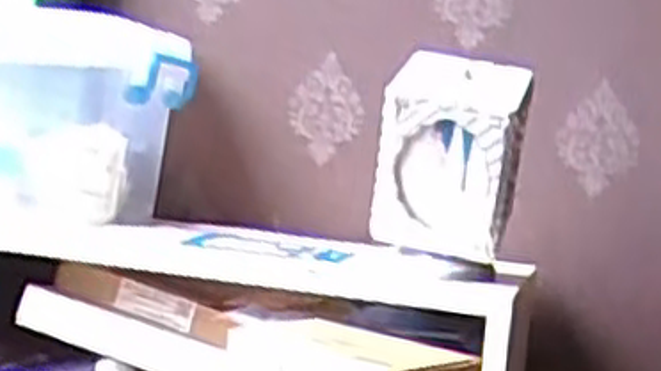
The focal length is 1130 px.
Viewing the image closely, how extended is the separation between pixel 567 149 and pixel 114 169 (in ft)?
1.423

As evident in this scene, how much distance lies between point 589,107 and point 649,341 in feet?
0.739

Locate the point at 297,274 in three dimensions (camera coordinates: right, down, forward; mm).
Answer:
(-26, 70, 894)

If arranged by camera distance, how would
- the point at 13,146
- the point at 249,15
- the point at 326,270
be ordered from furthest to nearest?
the point at 249,15
the point at 13,146
the point at 326,270

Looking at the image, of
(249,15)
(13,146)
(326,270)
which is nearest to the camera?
(326,270)

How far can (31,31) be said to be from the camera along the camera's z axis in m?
1.017

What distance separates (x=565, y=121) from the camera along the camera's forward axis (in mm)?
1075

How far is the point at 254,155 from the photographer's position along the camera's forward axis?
119.7 centimetres

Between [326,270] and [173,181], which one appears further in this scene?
[173,181]

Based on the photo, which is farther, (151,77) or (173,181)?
(173,181)

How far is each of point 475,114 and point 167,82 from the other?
0.359 meters

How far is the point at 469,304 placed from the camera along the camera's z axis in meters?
0.929

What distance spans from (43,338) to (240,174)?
0.938 ft

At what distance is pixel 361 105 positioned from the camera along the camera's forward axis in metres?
1.140

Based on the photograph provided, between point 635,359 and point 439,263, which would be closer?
point 439,263

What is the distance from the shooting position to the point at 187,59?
111.8 centimetres

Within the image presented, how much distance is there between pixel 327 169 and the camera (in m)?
1.191

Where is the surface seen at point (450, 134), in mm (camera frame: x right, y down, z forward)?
(91, -39, 858)

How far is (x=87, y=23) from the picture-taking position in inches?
39.45

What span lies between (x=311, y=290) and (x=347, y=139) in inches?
11.62

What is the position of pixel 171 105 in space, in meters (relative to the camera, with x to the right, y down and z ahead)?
(-0.157, -0.079, 1.121)

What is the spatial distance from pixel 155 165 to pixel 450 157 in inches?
14.73

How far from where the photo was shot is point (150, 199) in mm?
1148
